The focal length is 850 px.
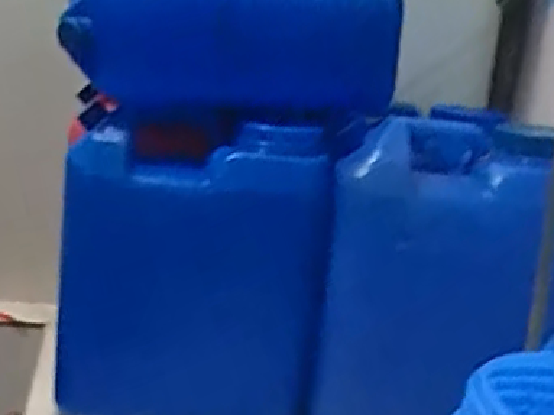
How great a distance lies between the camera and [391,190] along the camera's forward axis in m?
1.055

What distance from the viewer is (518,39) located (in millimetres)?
1309

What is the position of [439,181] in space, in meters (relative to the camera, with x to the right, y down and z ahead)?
(0.203, -0.033, 1.082)

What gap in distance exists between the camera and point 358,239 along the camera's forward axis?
1.086 meters

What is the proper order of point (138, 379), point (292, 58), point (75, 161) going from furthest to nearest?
point (138, 379) → point (292, 58) → point (75, 161)

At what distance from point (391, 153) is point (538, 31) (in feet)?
1.429

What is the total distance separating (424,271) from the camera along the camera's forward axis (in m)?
1.134

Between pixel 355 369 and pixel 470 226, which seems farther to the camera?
pixel 355 369

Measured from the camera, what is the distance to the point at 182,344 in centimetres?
122.2

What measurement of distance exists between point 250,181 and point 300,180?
0.064 m

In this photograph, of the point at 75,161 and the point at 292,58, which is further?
the point at 292,58

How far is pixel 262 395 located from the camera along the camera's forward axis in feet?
4.131

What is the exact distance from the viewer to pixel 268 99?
1.182 meters

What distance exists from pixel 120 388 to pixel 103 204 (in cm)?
31.7

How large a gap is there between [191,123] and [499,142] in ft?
1.346

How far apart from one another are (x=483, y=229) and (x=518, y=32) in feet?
1.226

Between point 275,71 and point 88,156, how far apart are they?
10.95 inches

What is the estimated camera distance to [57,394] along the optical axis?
1175 mm

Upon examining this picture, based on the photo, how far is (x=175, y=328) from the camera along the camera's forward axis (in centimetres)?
120.7

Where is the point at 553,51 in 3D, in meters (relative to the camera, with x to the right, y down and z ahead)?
(0.424, -0.241, 1.334)

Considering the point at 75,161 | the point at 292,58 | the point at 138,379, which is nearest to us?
the point at 75,161

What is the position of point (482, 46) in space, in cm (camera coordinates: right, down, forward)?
(33.6, -26.4, 141.6)
